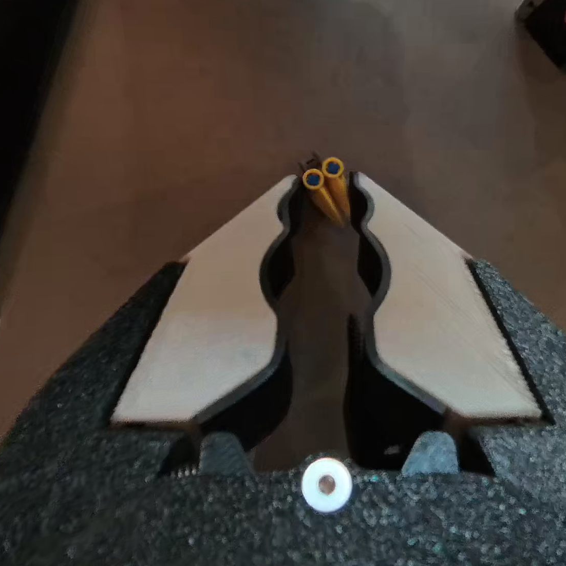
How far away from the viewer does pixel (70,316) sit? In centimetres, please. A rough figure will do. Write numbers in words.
Sixteen centimetres

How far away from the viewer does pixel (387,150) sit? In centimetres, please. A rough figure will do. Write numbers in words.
Sixteen centimetres

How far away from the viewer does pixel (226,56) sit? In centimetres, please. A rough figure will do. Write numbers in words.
Sixteen centimetres

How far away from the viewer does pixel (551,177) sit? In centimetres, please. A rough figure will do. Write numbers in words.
Fifteen centimetres

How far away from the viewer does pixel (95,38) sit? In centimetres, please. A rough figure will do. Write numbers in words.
Sixteen centimetres

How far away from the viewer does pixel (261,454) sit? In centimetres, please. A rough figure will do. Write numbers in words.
Sixteen centimetres

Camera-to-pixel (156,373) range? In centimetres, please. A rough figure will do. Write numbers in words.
Eight centimetres

